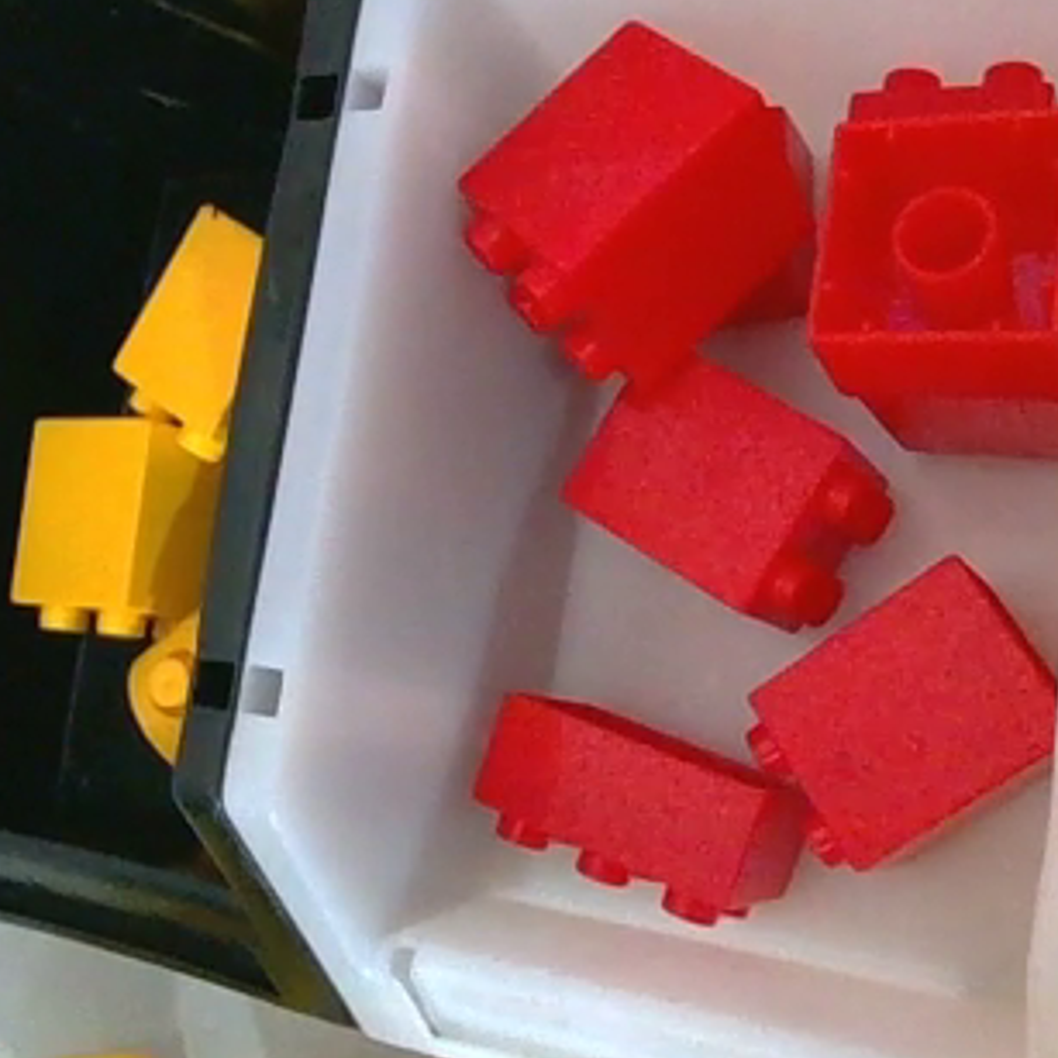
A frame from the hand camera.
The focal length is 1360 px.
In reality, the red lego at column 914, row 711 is 3.9 centimeters wide.
